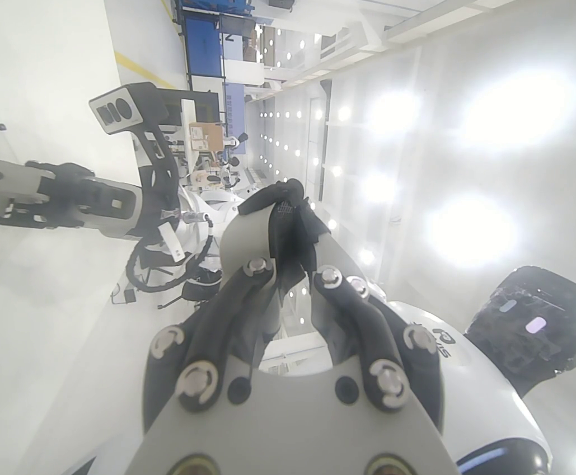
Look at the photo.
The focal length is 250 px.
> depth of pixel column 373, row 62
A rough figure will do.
approx. 476 cm
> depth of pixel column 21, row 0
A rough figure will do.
approx. 29 cm
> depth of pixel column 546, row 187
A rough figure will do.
approx. 289 cm
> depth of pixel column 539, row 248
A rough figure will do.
approx. 304 cm
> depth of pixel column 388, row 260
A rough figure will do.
approx. 501 cm
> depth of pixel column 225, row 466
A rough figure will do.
approx. 6 cm
